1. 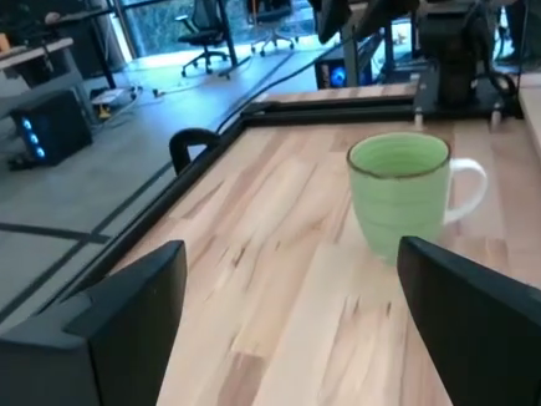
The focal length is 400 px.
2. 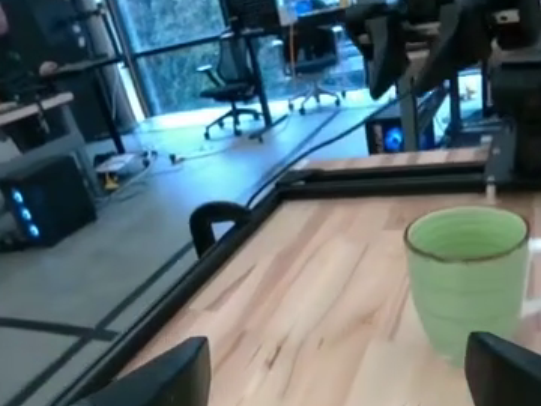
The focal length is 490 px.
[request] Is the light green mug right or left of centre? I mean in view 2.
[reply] Right.
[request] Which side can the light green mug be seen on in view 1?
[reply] Right.
